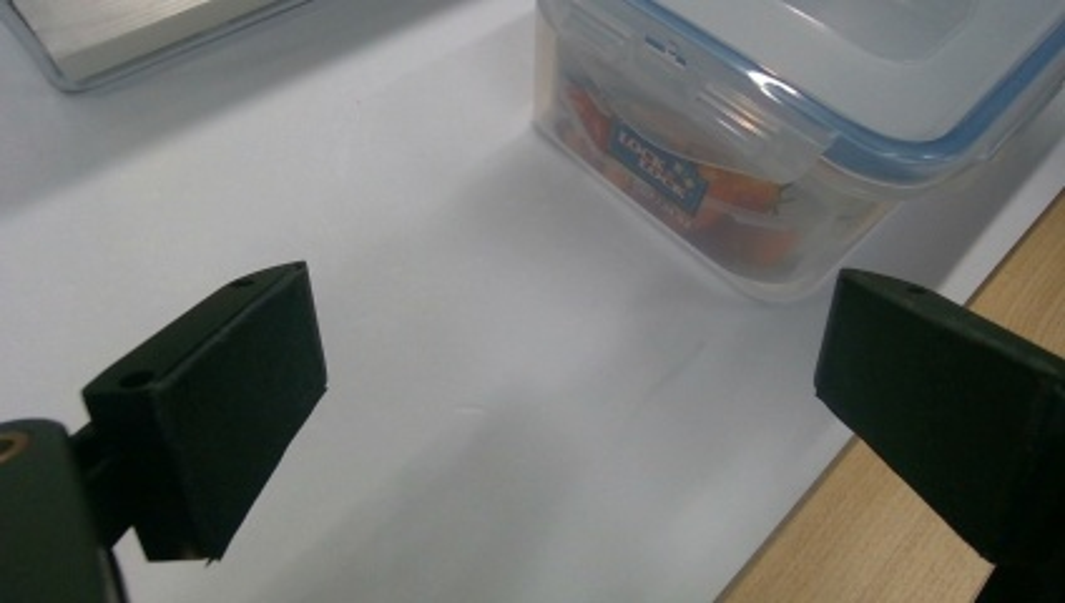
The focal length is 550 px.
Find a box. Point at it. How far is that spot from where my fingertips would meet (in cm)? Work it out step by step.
Where the fingertips would meet: pixel (581, 311), depth: about 11.2 cm
Box: pixel (754, 162), depth: about 12.7 cm
Ahead = object depth - fingertip depth = 12.7 - 11.2 = 1.5 cm
Right of the fingertips: about 4.2 cm
Down from the fingertips: about -3.5 cm
Distance = sqrt(ahead^2 + right^2 + down^2) = sqrt(1.5^2 + 4.2^2 + (-3.5)^2) = 5.7 cm
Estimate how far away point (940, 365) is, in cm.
7.2
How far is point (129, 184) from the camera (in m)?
0.180
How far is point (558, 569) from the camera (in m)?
0.128
